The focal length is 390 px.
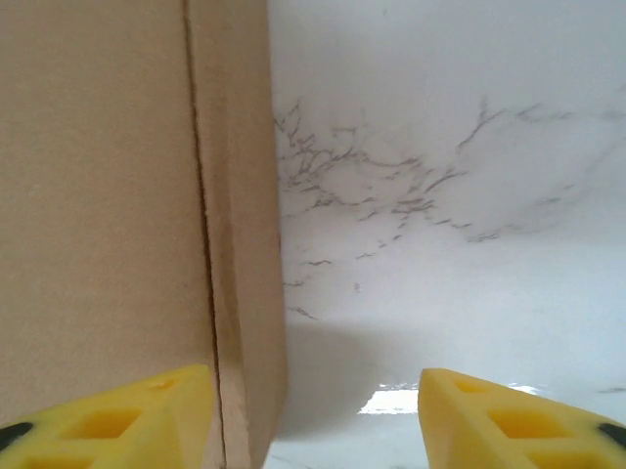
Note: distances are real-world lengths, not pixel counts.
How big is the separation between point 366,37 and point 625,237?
4.38 inches

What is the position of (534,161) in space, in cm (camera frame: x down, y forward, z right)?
(-2.6, 13.0, 7.5)

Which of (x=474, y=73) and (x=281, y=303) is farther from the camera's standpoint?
(x=281, y=303)

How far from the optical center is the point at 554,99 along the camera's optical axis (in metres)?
0.126

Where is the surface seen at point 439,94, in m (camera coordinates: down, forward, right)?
(-0.050, 0.132, 0.044)

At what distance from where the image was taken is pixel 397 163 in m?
0.138

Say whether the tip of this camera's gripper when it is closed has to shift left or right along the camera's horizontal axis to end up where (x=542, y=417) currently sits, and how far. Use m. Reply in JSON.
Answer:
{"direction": "right", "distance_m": 0.040}

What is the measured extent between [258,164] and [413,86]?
2.38 inches

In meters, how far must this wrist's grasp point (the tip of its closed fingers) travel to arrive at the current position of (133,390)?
0.040

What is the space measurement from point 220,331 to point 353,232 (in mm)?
62

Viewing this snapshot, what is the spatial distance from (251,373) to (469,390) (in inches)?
2.50

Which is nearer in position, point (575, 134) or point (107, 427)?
point (107, 427)

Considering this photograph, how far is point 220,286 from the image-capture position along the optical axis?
0.348 ft

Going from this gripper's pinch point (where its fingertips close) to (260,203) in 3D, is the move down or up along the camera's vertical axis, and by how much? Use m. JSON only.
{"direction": "up", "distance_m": 0.047}

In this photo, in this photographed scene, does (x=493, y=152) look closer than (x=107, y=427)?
No

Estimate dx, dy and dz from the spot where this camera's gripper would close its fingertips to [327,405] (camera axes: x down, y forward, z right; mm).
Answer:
(32, 63, 5)

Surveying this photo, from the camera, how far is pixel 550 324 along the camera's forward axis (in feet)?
0.446

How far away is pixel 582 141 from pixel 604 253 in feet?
0.128

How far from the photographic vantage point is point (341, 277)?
148 mm

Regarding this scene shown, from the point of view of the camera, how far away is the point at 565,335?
0.445 feet

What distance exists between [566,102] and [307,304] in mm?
114

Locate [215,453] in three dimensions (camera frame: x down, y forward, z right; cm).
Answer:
(6.3, 11.1, -2.8)

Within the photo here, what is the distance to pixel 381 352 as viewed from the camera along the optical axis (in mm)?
149

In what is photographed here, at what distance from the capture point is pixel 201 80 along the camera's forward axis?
9.9 cm

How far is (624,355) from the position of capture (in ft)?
0.436
